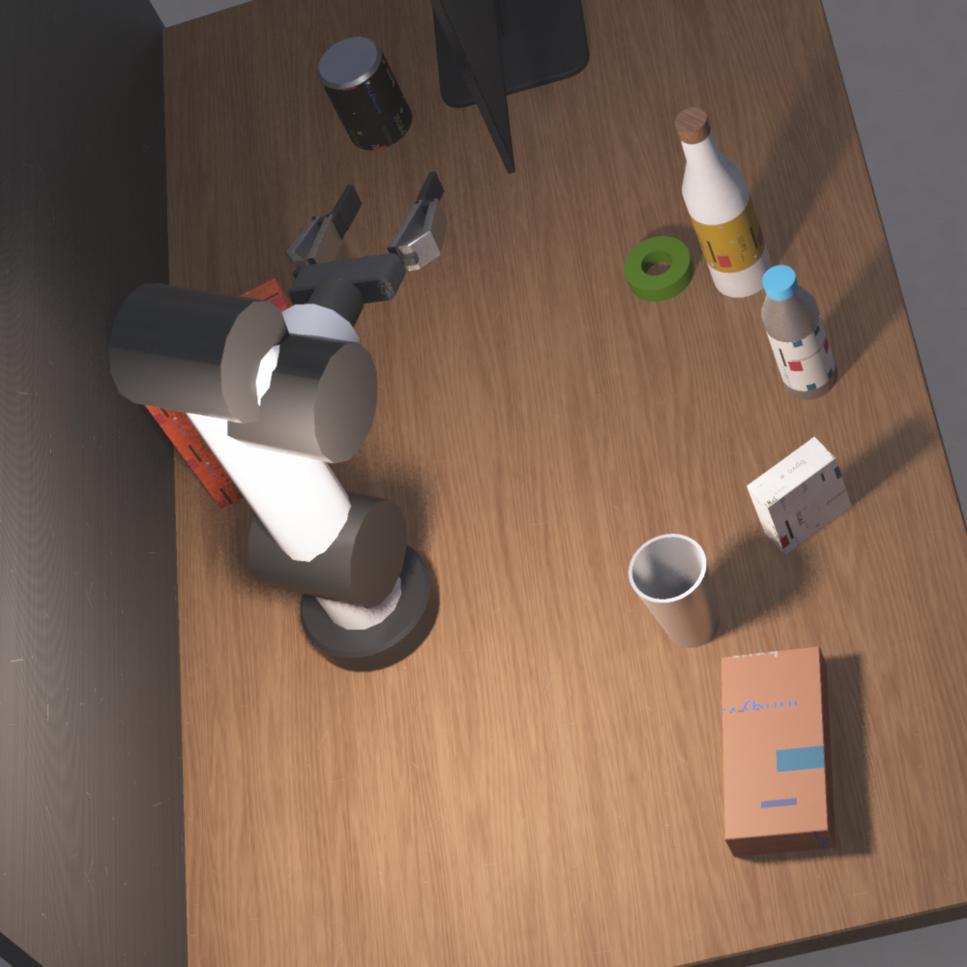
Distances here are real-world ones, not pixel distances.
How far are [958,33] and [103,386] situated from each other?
5.877ft

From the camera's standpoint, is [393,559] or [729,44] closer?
[393,559]

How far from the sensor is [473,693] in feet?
6.846

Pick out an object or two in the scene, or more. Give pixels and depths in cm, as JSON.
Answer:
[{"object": "bottle", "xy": [720, 210], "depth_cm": 213.4}]

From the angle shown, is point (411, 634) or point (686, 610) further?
point (411, 634)

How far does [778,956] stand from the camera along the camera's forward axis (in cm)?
188.5

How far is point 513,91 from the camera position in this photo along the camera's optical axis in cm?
248.4

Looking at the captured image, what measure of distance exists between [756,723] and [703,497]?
26.9cm

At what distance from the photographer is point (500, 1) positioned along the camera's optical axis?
2560 millimetres

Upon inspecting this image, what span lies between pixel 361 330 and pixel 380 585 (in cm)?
40.4

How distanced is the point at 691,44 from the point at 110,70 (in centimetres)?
63.4

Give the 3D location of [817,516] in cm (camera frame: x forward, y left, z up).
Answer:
(205.3, -30.2, -3.0)

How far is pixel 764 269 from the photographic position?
2.226m

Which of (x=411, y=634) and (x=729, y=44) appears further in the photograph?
(x=729, y=44)

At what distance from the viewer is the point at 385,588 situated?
6.772 ft

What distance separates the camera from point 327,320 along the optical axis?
187.7 centimetres

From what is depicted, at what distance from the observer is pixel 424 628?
83.55 inches

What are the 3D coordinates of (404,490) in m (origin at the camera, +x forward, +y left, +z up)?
(2.238, 0.078, -0.007)
